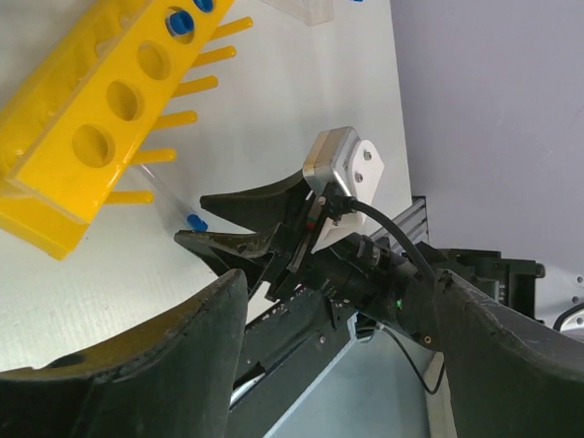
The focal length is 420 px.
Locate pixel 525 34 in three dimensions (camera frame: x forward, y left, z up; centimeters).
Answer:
(67.1, -39.1, 31.2)

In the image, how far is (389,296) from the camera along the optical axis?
28.3 cm

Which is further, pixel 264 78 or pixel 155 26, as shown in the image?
pixel 264 78

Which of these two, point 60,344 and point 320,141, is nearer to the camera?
point 320,141

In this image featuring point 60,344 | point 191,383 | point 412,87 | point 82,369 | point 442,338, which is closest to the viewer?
point 82,369

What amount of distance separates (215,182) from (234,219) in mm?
52

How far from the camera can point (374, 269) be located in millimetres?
313

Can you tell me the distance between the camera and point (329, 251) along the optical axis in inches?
12.03

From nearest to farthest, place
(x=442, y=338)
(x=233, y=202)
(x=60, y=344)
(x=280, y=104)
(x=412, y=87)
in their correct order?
(x=442, y=338), (x=60, y=344), (x=233, y=202), (x=280, y=104), (x=412, y=87)

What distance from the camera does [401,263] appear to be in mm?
302

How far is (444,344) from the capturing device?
0.124 metres

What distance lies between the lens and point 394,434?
2.392ft

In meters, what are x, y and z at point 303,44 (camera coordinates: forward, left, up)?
(0.524, -0.015, 0.213)

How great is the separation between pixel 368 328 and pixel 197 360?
1.867 ft

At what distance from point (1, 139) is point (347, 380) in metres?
0.502

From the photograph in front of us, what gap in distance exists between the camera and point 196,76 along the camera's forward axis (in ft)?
1.292

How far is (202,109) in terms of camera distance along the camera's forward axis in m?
0.398

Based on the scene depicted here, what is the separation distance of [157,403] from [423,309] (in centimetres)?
20.0

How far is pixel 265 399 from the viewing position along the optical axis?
458 millimetres

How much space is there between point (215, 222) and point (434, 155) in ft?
1.844

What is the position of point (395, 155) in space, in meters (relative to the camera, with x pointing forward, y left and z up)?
(0.749, -0.186, 0.115)

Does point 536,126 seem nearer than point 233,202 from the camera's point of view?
No

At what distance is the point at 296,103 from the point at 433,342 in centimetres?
35.0
